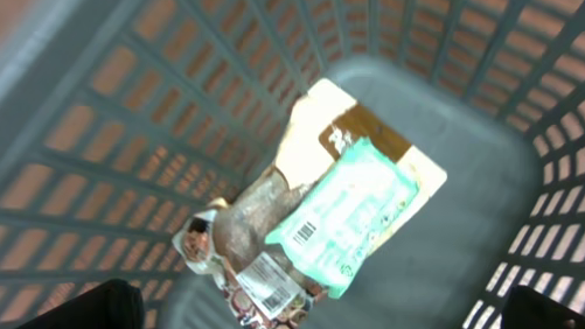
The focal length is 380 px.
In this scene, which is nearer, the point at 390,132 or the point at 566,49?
the point at 566,49

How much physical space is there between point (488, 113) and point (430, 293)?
170 millimetres

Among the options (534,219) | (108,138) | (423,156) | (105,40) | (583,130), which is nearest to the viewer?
(105,40)

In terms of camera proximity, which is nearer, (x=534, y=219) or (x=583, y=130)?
(x=583, y=130)

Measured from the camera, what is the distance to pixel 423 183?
1.126 ft

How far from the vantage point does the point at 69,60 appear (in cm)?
18.0

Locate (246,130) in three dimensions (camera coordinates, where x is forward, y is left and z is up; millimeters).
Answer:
(329, 38, 29)

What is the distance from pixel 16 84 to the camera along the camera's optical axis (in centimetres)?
16.8

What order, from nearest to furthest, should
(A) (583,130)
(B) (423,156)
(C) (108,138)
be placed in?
(C) (108,138)
(A) (583,130)
(B) (423,156)

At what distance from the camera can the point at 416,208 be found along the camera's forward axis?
13.49 inches

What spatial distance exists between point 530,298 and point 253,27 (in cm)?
23.8

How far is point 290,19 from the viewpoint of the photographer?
0.963ft

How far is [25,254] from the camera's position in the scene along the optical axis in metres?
0.214

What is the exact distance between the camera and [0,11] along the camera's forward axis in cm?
26.3

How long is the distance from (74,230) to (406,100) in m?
0.298

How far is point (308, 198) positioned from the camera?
0.325 meters

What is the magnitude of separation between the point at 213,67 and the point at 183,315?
245mm

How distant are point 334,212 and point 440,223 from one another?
0.102 metres

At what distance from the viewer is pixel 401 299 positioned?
13.10 inches

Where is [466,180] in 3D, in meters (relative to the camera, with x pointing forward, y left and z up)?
(0.340, -0.161, -0.015)

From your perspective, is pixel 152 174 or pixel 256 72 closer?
pixel 152 174

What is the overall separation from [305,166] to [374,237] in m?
0.086

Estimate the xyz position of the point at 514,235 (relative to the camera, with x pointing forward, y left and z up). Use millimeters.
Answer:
(304, -186, -59)
